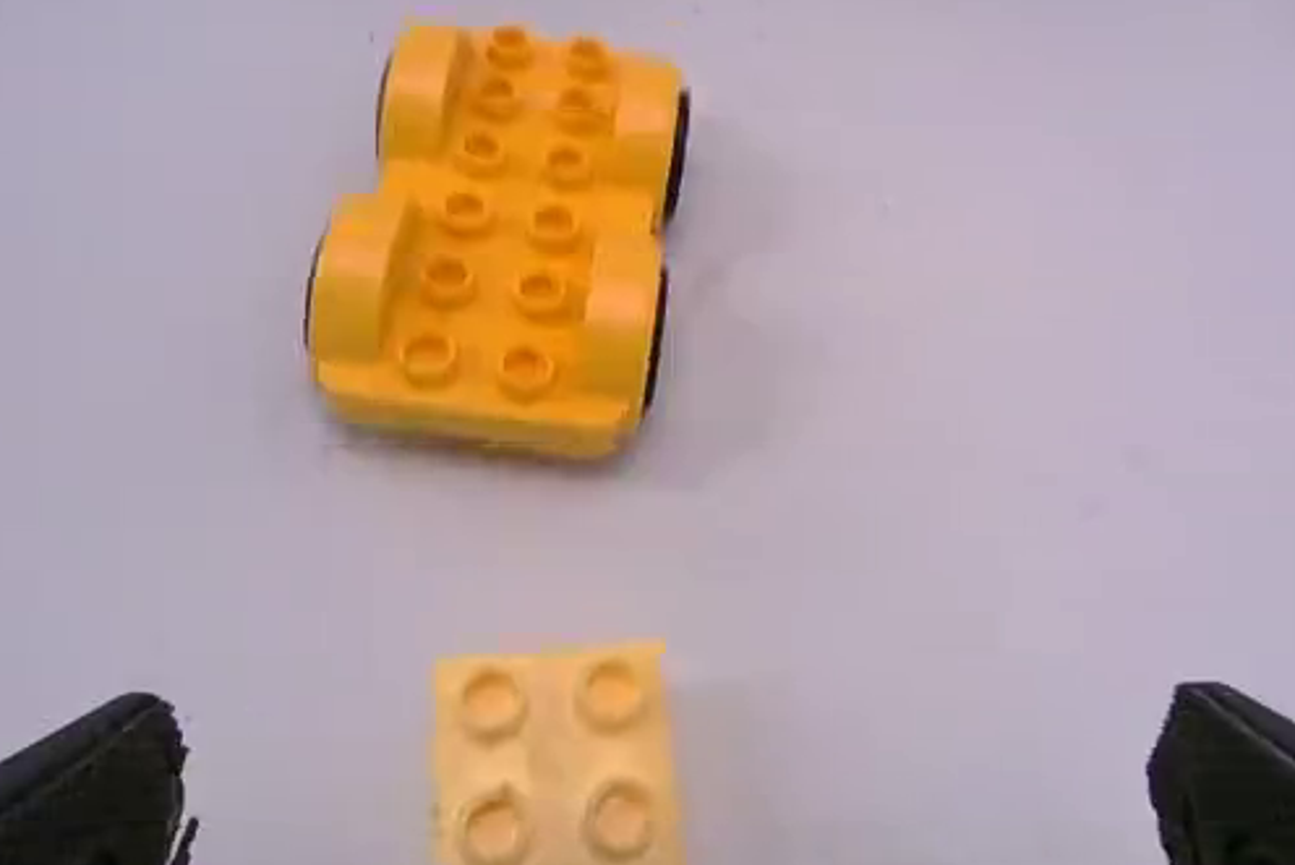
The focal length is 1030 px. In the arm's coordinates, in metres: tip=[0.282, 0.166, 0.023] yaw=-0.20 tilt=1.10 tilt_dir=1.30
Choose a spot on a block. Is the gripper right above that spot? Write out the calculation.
Block: at (557, 819)
Going straight down, the gripper lands at: (626, 853)
Error right in the picture ~ -0.009 m
Error up in the picture ~ 0.004 m
Picture right, in the arm's axes = (cos(yaw), sin(yaw)) = (cos(-0.20), sin(-0.20)) = (0.980, -0.199)
Picture up, in the arm's axes = (-sin(yaw), cos(yaw)) = (0.199, 0.980)
Move = error right * picture right + error up * picture up = -0.009 * (0.980, -0.199) + 0.004 * (0.199, 0.980) = (-0.008, 0.006) m
Target = tip + move = (0.282, 0.166) + (-0.008, 0.006) = (0.274, 0.172) m
Distance to move = sqrt((-0.008)**2 + 0.006**2) = 0.010 m
Lined up (within 0.02 m)? 0.010 < 0.02, so yes
